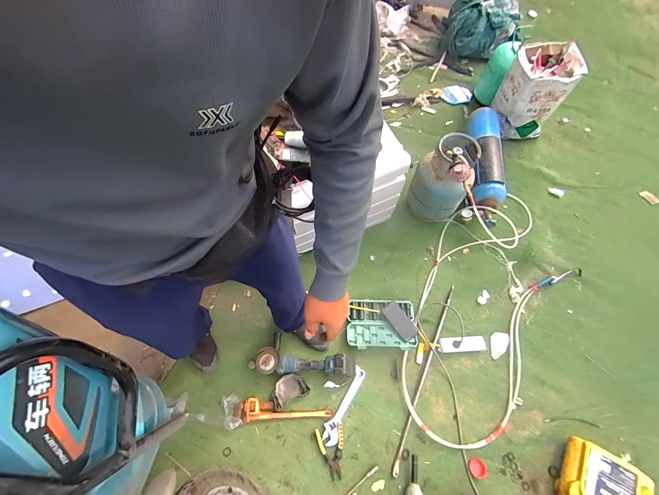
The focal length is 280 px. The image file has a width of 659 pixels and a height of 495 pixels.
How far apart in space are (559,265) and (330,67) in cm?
167.1

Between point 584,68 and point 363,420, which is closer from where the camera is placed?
point 363,420

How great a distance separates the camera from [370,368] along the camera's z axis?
1179mm

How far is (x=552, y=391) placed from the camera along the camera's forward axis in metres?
1.182

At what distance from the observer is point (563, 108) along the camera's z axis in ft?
6.943

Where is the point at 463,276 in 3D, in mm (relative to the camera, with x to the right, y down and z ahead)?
(653, 141, 1379)

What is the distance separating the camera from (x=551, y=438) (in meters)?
1.111

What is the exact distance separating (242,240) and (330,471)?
101.4 cm

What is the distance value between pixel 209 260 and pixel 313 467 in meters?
0.992

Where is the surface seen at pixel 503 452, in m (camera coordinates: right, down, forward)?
(0.654, 0.773, 1.066)

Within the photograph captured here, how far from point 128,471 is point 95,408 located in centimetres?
28.7

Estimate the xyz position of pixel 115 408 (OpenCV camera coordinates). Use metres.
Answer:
(-0.528, 0.398, 0.699)

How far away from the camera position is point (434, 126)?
182.5 cm

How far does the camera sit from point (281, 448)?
1061 mm

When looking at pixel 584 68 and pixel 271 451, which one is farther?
pixel 584 68

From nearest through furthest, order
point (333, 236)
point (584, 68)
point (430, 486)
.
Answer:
1. point (333, 236)
2. point (430, 486)
3. point (584, 68)

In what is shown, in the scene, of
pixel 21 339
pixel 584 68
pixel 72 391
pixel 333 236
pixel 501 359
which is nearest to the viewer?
pixel 333 236

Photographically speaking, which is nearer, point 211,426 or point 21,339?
point 21,339

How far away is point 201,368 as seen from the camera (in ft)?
3.833

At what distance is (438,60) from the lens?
2257 mm

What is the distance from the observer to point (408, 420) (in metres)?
1.098

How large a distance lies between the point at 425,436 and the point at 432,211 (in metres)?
0.948

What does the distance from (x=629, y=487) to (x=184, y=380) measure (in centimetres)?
164.5
